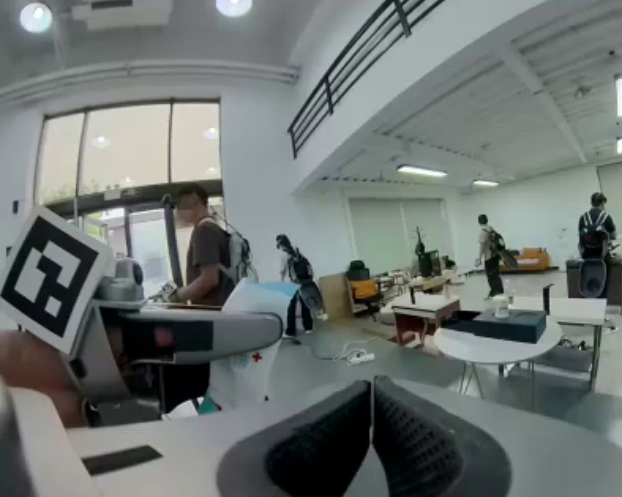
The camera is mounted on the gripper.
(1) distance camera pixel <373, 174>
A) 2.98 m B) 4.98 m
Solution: B
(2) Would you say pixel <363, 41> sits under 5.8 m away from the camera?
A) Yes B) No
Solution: A
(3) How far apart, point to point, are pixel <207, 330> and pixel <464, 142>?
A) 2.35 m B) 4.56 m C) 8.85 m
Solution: B
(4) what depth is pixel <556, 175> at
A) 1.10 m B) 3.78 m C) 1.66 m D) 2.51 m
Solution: B
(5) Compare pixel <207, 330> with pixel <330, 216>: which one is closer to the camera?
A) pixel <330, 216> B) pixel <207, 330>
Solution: B
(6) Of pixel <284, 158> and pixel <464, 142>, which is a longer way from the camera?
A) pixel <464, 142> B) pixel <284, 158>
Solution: B
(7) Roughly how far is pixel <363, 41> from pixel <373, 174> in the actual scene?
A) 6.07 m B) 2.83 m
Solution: B
